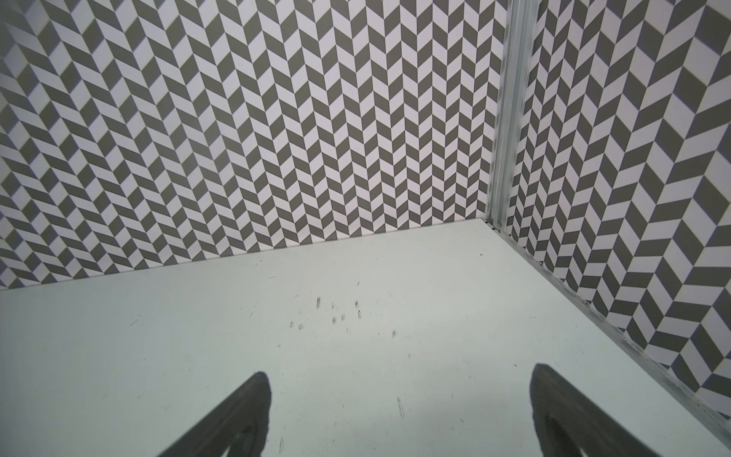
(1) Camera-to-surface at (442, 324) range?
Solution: 29.2 centimetres.
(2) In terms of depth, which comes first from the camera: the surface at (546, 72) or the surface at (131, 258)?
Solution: The surface at (546, 72).
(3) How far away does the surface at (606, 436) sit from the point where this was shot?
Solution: 6.1 centimetres.
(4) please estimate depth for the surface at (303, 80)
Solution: 39.3 centimetres.
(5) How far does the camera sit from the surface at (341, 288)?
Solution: 35.9 centimetres.
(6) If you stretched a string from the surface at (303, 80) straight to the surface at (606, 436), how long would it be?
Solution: 47.4 centimetres.
